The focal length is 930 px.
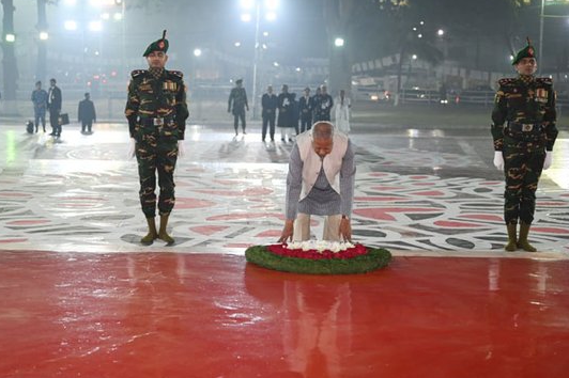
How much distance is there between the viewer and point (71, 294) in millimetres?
6548

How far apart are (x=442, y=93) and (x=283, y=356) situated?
5317 centimetres

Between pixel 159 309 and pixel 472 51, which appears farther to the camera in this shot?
pixel 472 51

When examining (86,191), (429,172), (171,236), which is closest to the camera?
(171,236)

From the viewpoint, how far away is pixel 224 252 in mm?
8354

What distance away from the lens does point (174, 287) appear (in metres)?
6.84

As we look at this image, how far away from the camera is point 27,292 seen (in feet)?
21.6

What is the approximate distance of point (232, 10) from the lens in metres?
67.2

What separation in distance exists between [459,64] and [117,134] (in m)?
51.4

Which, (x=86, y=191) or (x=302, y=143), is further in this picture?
(x=86, y=191)

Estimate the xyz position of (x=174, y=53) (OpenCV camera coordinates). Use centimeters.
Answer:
(-829, -1022, 7056)

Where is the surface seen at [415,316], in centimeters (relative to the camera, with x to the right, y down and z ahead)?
(85, 83, 610)

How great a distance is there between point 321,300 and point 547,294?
172 centimetres

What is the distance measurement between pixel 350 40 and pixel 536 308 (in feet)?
125

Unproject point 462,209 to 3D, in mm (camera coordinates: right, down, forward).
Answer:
(2281, 268, 12064)

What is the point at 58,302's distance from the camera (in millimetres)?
6266

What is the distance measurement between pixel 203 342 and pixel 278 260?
2140mm

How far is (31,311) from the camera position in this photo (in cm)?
601

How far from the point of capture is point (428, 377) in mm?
4774

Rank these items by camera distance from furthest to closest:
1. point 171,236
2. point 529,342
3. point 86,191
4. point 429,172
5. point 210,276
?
point 429,172
point 86,191
point 171,236
point 210,276
point 529,342

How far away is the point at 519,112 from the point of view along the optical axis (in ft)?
28.0

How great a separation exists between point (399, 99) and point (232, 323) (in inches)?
2166
